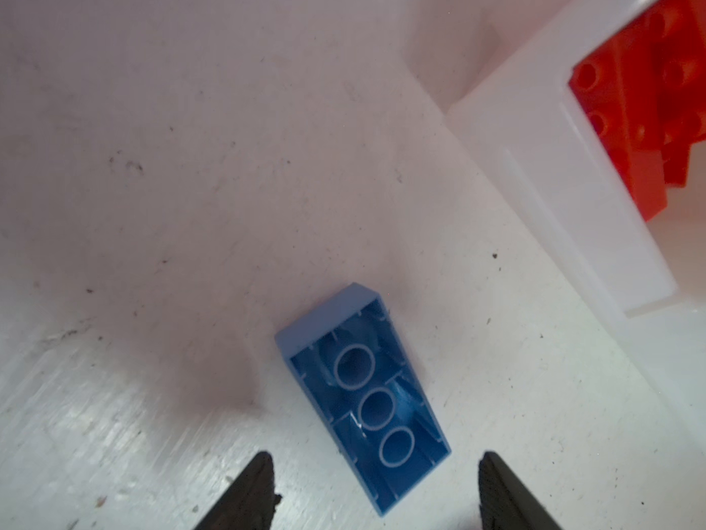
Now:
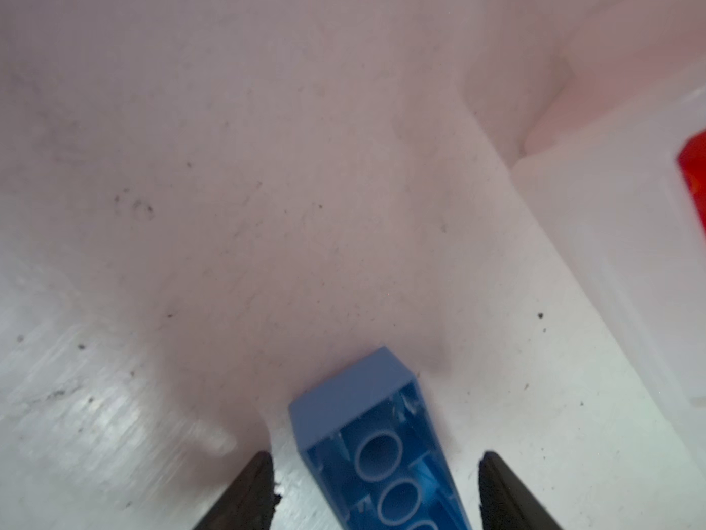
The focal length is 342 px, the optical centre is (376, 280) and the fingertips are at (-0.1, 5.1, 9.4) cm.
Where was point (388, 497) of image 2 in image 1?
[366, 404]
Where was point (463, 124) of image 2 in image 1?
[408, 86]
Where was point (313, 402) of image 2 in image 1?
[295, 330]
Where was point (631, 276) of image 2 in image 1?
[554, 199]
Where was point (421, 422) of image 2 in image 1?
[391, 341]
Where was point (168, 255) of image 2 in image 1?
[159, 208]
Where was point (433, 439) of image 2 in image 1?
[403, 356]
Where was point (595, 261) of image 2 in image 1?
[523, 187]
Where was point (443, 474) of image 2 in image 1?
[414, 388]
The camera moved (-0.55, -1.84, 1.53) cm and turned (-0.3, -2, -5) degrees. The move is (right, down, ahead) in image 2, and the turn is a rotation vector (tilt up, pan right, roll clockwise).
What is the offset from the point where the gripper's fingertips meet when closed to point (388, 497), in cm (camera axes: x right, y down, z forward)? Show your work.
Match in image 1: (366, 404)
Lens distortion: small
Corrected for the turn = (366, 404) rotated by (0.3, 2, 5) degrees = (367, 401)
Shift in y = 401 - 497 = -96 px
Pixels from centre = 401 - 280 = 121 px
Depth = (focal length × move down - pixels from centre × move ahead) / shift = (342 × (-1.84) - 121 × 1.53) / (-96) = (-629.28 - 185.13) / (-96) = -814.41 / (-96) = 8.5 cm
Right of the camera ≈ 0.3 cm
Down from the camera ≈ 5.1 cm
From the fingertips = (right, down, depth) - fingertips = (0.3, 5.1, 8.5) - (-0.1, 5.1, 9.4) = (0.4, 0.0, -0.9) cm
Would the fingertips close on that exact spot? yes
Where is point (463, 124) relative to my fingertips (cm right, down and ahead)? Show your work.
Match in image 1: (408, 86)
Lens distortion: small, but non-square pixels can throw off triangulation
Depth by eye ≈ 10.1 cm
Right of the camera ≈ 2.6 cm
Down from the camera ≈ -4.3 cm
From the fingertips = (right, down, depth) - fingertips = (2.6, -4.3, 10.1) - (-0.1, 5.1, 9.4) = (2.7, -9.4, 0.7) cm
Would the fingertips close on that exact spot? no
